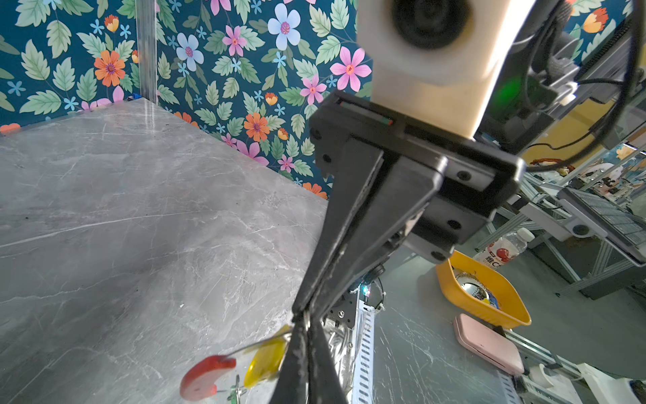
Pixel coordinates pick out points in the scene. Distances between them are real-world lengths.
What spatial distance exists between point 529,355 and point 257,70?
3.455 feet

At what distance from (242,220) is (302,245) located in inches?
6.15

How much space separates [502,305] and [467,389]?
323 millimetres

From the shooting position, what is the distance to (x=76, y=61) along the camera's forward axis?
20.78 inches

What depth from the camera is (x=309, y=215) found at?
646 mm

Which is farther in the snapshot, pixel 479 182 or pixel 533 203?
pixel 533 203

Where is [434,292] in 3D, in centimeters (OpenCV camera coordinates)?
(35.0, 23.0, 63.1)

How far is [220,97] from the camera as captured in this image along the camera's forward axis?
2.317 feet

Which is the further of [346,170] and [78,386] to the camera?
[78,386]

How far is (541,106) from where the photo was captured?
0.582 ft

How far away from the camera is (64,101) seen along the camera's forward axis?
0.54m

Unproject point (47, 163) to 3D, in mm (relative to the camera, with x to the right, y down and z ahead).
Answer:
(-512, -76, 440)

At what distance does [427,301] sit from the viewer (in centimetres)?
59.7

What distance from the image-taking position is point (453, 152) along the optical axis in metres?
0.11

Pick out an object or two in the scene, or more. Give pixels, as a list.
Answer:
- yellow key [262,364]

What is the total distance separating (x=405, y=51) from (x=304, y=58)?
0.61 m

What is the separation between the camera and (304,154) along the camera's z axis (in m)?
0.73

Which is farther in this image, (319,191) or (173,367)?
(319,191)
